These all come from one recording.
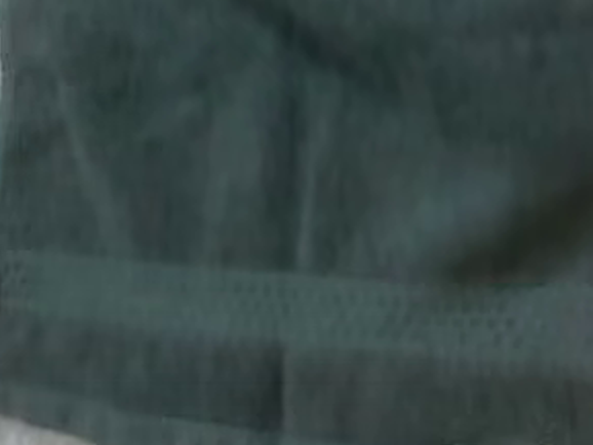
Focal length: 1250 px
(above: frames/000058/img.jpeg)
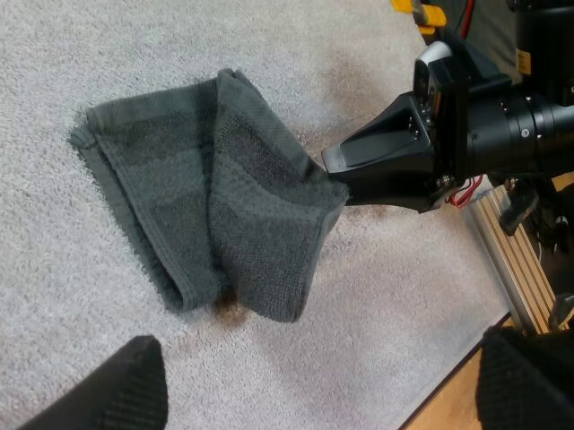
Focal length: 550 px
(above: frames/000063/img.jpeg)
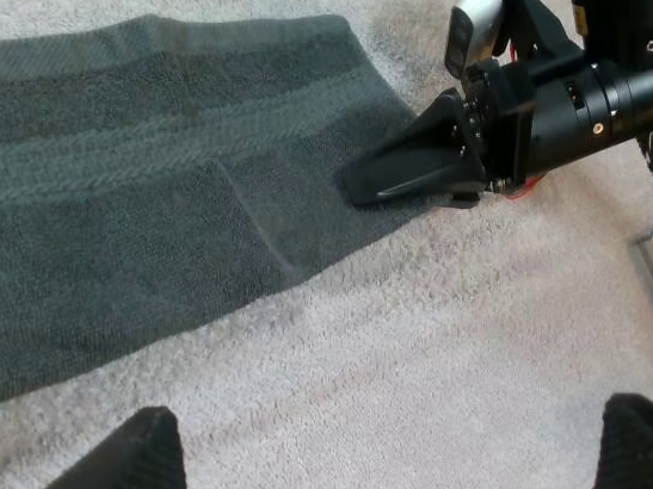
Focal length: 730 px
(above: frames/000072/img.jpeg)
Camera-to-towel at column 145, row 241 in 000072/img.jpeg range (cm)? 32.1 centimeters.
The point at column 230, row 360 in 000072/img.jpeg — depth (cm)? 32.6 centimeters.
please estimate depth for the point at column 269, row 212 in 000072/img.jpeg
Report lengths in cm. 36.4 centimeters.
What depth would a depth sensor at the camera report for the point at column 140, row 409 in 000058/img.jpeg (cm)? 46.4 centimeters.
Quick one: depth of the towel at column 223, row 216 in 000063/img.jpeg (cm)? 34.9 centimeters.
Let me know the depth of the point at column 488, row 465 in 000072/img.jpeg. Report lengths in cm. 39.8 centimeters.
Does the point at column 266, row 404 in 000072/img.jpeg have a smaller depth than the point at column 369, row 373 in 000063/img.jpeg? Yes.
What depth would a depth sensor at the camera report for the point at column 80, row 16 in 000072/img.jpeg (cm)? 34.0 centimeters.
